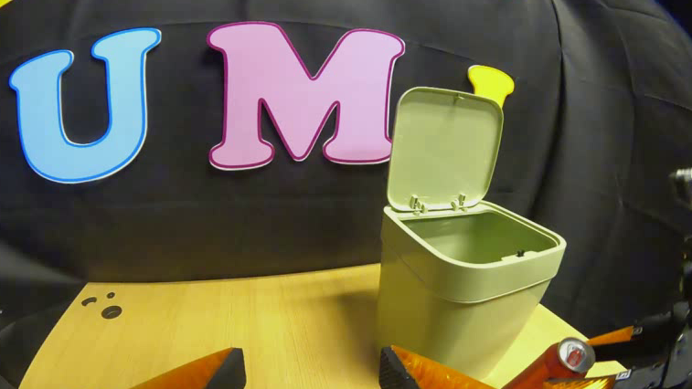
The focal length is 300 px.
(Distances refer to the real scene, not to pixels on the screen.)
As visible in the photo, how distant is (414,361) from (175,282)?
2.103 feet

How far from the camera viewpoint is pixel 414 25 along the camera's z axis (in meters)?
0.515

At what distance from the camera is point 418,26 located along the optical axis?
51.8cm

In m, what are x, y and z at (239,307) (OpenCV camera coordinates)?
(-0.214, 0.259, 0.524)

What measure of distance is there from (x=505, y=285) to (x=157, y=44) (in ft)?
2.035

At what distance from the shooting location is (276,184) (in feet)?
1.741

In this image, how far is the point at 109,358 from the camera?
0.995ft

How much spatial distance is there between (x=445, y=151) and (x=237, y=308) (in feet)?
1.656

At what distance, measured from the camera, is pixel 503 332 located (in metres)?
0.301

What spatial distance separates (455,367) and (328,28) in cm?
63.7

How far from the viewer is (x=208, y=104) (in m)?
0.429

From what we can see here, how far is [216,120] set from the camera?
443 mm

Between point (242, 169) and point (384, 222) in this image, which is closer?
point (384, 222)

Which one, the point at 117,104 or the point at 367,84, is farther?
the point at 367,84

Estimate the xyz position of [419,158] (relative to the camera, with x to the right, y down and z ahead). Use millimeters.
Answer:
(104, -59, 405)

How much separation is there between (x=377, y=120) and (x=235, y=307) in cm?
50.7

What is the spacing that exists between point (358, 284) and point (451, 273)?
42.3cm

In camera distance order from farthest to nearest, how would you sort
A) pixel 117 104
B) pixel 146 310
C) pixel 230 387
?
pixel 146 310
pixel 117 104
pixel 230 387

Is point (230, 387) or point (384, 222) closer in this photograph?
point (230, 387)

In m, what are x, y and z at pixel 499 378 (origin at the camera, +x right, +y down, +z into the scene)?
(0.271, 0.330, 0.344)

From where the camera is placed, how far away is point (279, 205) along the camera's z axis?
552 mm

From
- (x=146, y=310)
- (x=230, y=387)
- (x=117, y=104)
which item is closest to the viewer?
(x=230, y=387)

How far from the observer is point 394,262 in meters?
0.369
